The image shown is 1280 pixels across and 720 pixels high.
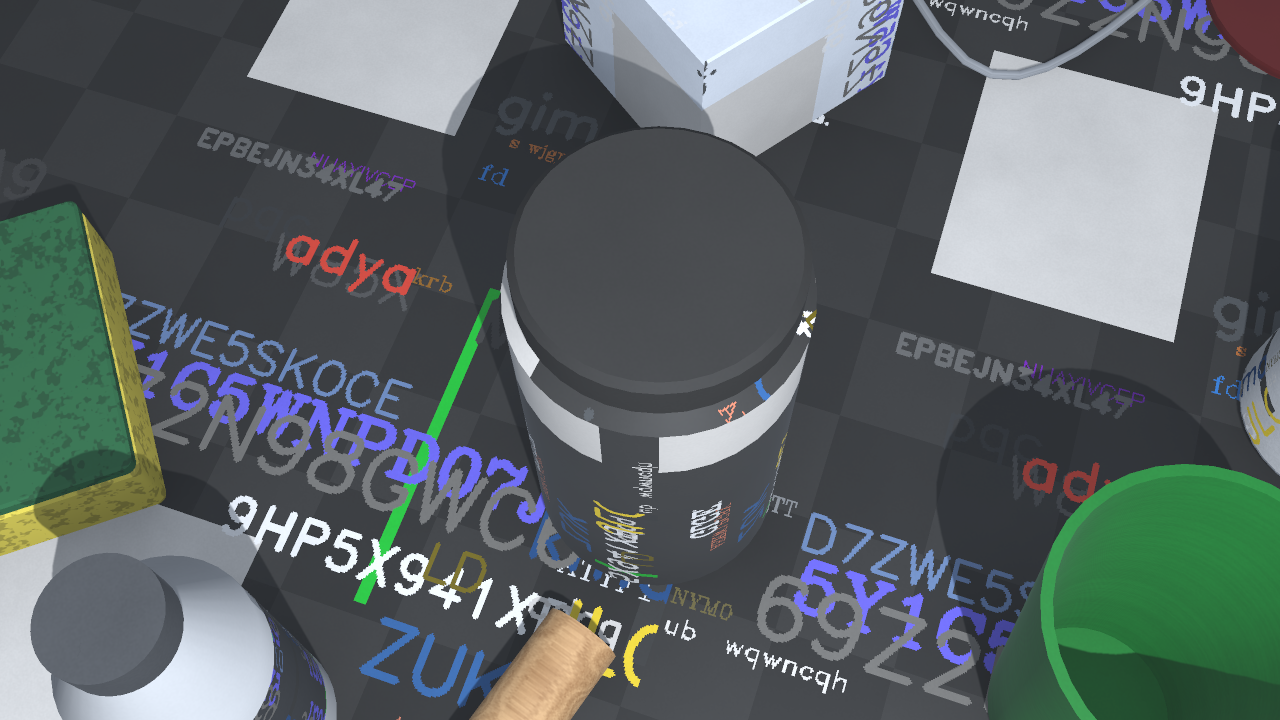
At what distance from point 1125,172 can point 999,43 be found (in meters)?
0.07

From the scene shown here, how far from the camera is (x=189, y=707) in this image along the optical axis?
1.054 ft

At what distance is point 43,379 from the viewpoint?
0.43 m

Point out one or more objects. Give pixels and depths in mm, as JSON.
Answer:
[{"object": "jar", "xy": [658, 345], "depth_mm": 302}]

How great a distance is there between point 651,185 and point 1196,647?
0.21 metres

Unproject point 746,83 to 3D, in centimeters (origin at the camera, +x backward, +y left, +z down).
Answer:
(-45.5, -3.6, -9.3)

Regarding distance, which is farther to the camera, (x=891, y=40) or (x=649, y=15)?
(x=891, y=40)

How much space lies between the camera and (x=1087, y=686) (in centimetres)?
41.7

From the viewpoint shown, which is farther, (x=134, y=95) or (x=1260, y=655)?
(x=134, y=95)

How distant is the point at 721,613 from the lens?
43.2 cm

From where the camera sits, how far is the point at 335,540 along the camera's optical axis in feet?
1.45

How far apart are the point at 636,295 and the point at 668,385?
0.076 ft

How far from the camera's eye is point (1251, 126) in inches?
20.02

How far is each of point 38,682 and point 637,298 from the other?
9.86 inches

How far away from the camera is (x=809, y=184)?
499mm

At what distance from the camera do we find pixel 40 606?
303 millimetres

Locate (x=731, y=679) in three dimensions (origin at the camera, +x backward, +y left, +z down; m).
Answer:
(-0.423, -0.029, 0.100)
